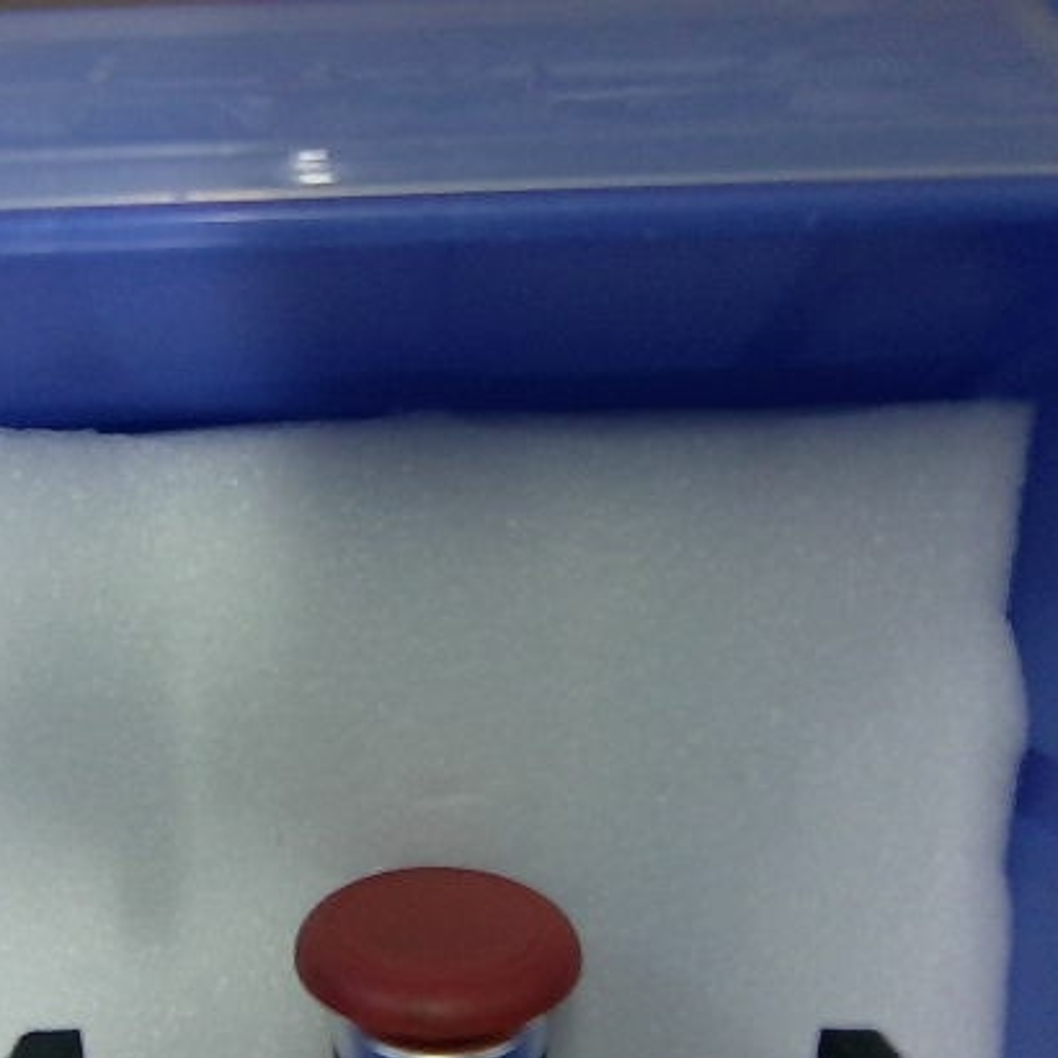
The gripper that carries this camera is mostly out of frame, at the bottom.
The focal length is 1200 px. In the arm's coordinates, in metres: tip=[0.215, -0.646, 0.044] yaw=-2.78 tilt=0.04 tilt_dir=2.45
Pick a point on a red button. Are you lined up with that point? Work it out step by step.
Red button: at (439, 963)
Where the gripper would land: (460, 1053)
Gap right in the picture ≈ -0.003 m
Gap up in the picture ≈ 0.015 m
Picture right, in the arm's axes = (cos(yaw), sin(yaw)) = (cos(-2.78), sin(-2.78)) = (-0.935, -0.354)
Picture up, in the arm's axes = (-sin(yaw), cos(yaw)) = (0.354, -0.935)
Move = gap right × picture right + gap up × picture up = -0.003 × (-0.935, -0.354) + 0.015 × (0.354, -0.935) = (0.008, -0.013) m
Goal = tip + move = (0.215, -0.646) + (0.008, -0.013) = (0.223, -0.659) m
Distance to move = √(0.008² + (-0.013)²) = 0.015 m
Lined up (within 0.02 m)? 0.015 < 0.02, so yes
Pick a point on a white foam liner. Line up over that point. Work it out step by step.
White foam liner: at (439, 623)
Where the gripper would land: (460, 1053)
Gap right in the picture ≈ 0.000 m
Gap up in the picture ≈ 0.056 m
Picture right, in the arm's axes = (cos(yaw), sin(yaw)) = (cos(-2.78), sin(-2.78)) = (-0.935, -0.354)
Picture up, in the arm's axes = (-sin(yaw), cos(yaw)) = (0.354, -0.935)
Move = gap right × picture right + gap up × picture up = 0.000 × (-0.935, -0.354) + 0.056 × (0.354, -0.935) = (0.020, -0.052) m
Goal = tip + move = (0.215, -0.646) + (0.020, -0.052) = (0.235, -0.698) m
Distance to move = √(0.020² + (-0.052)²) = 0.056 m
Lined up before the move (within 0.02 m)? 0.056 ≥ 0.02, so no
